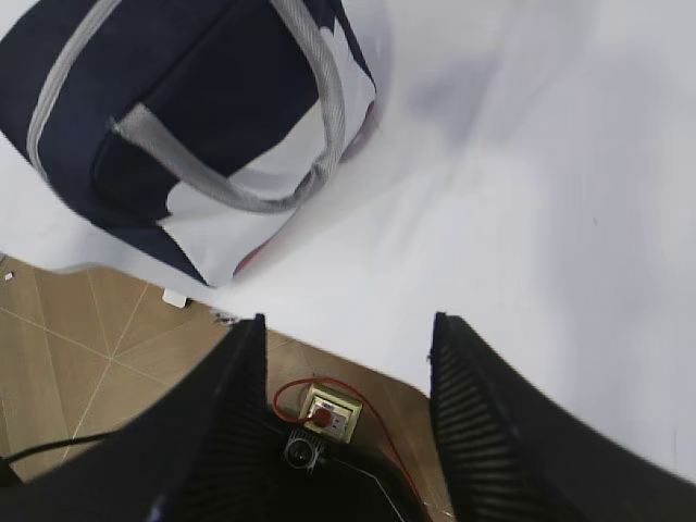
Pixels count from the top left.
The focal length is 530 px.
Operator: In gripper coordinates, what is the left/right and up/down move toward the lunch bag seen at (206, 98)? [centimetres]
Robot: The sideways and vertical offset from the gripper's axis to the lunch bag seen at (206, 98) is 7.4 centimetres left and 2.2 centimetres up.
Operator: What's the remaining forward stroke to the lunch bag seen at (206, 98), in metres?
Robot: In the gripper's forward direction, the gap from the tips to the lunch bag seen at (206, 98) measures 0.211 metres.
